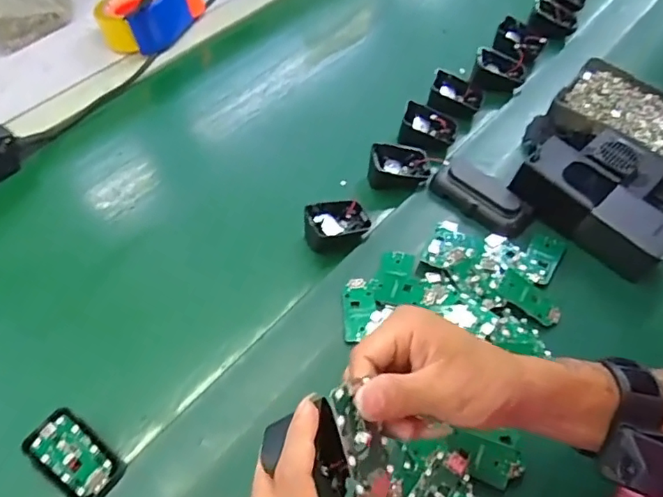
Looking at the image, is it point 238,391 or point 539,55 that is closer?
point 238,391

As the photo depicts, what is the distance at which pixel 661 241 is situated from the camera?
51.3 centimetres

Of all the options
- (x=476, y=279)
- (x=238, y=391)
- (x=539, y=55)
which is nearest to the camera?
(x=238, y=391)

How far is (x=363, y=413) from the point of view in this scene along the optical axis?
0.288 m

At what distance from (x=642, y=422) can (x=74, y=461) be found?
0.407 m

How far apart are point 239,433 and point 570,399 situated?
253 mm

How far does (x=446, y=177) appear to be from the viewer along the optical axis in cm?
58.0

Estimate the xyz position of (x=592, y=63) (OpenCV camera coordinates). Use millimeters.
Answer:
(327, -235, 675)

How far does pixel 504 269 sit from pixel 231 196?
429 mm

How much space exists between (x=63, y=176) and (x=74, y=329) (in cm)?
23.6

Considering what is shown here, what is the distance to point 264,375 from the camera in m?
0.471

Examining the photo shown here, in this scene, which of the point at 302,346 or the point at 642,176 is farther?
the point at 642,176

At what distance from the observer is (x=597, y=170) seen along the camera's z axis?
55.5 cm

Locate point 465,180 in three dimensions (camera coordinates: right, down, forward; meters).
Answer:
(0.144, -0.075, 0.578)

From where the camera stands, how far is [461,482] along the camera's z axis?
42.4 centimetres

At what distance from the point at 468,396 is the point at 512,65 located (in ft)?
1.795

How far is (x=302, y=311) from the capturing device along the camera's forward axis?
502 mm

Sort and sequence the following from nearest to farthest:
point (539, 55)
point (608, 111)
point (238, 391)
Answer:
point (238, 391) < point (608, 111) < point (539, 55)

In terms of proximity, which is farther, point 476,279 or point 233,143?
point 233,143

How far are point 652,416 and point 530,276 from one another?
0.194 meters

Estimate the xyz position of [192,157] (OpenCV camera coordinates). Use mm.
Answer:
(-200, -132, 743)

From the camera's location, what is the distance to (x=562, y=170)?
0.549 metres

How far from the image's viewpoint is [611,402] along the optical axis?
353 mm
